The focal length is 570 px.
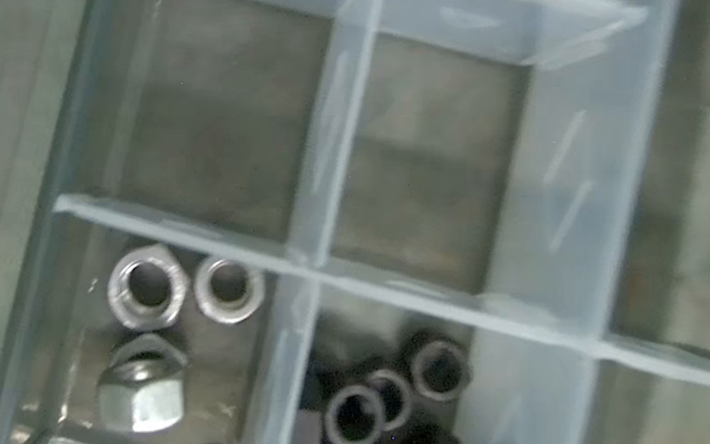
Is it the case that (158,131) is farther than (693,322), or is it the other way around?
(693,322)

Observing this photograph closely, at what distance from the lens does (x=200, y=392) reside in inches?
7.32

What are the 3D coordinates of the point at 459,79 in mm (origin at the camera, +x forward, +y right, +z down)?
(200, 32, -45)

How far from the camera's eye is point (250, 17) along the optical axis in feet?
0.600

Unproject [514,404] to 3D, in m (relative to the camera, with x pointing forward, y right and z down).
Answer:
(0.174, 0.039, 0.044)

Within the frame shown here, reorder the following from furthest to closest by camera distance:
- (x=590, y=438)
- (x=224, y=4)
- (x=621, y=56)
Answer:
(x=590, y=438) → (x=224, y=4) → (x=621, y=56)

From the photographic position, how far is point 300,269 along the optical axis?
0.441ft

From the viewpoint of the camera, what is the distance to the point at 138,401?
14.8 centimetres

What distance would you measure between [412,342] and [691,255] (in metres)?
0.095

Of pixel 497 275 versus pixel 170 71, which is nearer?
pixel 170 71

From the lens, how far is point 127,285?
0.580 feet

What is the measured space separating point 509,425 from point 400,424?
3.6 centimetres

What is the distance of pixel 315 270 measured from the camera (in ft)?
0.447

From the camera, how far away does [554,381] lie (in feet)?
0.522

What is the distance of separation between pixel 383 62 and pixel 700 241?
0.116 meters

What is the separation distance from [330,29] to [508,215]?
0.079 meters

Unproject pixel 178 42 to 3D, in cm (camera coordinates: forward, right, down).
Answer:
(17.7, -5.8, -5.5)

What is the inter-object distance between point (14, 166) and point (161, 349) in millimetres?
74

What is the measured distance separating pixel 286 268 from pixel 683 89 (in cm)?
15.5

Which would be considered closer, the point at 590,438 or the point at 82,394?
the point at 82,394

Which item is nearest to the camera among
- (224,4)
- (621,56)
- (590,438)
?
(621,56)

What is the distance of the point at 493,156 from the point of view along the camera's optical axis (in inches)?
8.02

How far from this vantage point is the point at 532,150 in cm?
19.4
